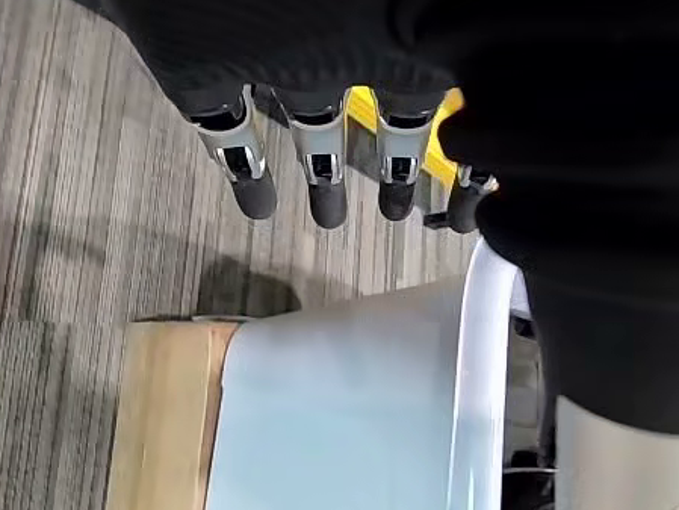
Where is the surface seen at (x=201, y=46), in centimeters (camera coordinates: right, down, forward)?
(-2.1, -3.2, 8.1)

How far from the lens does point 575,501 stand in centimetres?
7.6

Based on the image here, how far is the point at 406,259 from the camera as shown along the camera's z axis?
993mm

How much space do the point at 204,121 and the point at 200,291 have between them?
1.695 feet

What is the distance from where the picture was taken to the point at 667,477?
0.064 metres

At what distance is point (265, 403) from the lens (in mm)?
365

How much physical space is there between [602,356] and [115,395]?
556 mm

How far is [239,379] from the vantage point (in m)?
0.402

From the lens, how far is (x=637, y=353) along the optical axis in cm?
5.9

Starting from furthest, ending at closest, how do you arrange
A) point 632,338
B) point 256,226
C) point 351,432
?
1. point 256,226
2. point 351,432
3. point 632,338

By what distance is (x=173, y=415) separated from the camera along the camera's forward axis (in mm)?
439

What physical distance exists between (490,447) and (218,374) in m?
0.274

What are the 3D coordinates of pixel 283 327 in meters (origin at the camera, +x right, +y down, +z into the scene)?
(-0.046, 0.060, 0.387)

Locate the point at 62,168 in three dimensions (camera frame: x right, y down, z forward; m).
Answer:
(-0.289, -0.087, 0.526)

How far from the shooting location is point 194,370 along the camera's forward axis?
1.419 feet

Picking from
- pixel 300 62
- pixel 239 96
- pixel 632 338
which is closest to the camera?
pixel 632 338

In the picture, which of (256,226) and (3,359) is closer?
(3,359)

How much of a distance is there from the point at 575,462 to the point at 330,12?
3.07 inches

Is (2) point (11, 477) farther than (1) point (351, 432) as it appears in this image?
Yes

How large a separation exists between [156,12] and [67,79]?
557mm

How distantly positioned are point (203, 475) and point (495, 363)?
0.294m

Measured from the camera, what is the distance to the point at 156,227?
0.589 m
